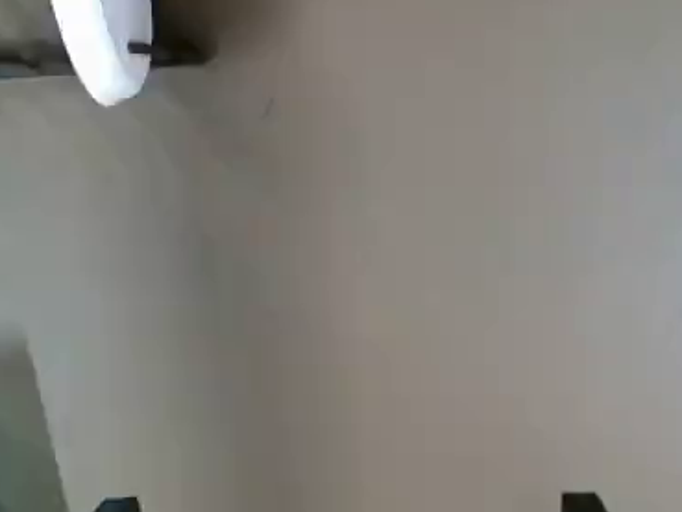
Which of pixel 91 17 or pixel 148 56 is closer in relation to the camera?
pixel 91 17

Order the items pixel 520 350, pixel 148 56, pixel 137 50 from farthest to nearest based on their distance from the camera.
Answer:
pixel 520 350 > pixel 148 56 > pixel 137 50

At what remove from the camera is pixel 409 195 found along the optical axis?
24.75 inches

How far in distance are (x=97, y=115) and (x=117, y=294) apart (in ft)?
0.528

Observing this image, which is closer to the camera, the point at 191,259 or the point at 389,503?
the point at 191,259

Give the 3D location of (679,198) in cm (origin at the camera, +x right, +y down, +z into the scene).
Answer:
(30.1, -5.1, 61.2)

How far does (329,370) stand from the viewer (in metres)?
0.672

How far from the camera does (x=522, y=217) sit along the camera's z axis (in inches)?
24.66

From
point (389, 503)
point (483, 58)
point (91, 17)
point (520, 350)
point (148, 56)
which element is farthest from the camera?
point (389, 503)

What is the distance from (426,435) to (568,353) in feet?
0.510

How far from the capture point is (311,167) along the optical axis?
0.629m

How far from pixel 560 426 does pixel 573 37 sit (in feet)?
1.171

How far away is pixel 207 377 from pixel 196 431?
57 mm

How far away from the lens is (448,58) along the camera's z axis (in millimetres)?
599

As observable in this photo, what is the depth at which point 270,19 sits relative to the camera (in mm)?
603

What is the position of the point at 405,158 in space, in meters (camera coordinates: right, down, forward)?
(0.057, -0.085, 0.622)

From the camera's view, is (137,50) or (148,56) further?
(148,56)

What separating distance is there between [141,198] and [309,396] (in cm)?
23.7

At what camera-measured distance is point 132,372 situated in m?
0.686

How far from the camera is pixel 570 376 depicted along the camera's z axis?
2.157ft

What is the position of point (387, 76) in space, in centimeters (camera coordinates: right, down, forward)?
(4.0, -15.3, 60.7)

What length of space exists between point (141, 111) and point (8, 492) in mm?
399

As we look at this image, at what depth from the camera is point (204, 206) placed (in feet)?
2.113
